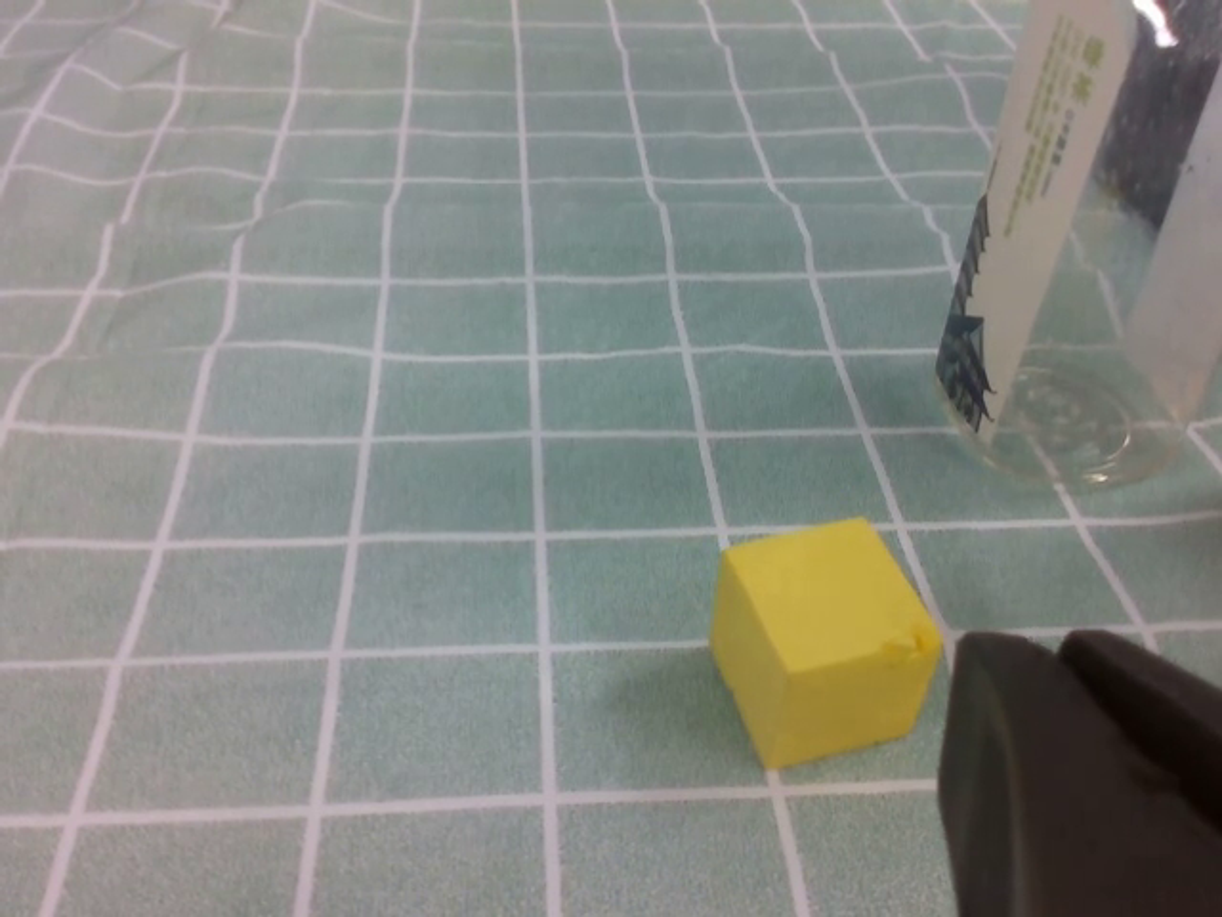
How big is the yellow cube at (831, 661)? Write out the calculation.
Physical size: about 4.8 cm
Edge pixels: (798, 532), (854, 749)
Apparent size = sqrt((854 - 798)^2 + (749 - 532)^2) = 224 px
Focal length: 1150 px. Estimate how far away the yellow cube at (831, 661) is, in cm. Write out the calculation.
Depth = focal length * physical size / apparent size = 1150 * 4.8 / 224 = 24.6 cm
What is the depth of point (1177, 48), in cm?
24.7
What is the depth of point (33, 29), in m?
0.529
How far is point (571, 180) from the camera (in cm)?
44.1
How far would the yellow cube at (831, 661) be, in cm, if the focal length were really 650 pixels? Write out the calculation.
Depth = focal length * physical size / apparent size = 650 * 4.8 / 224 = 13.9 cm
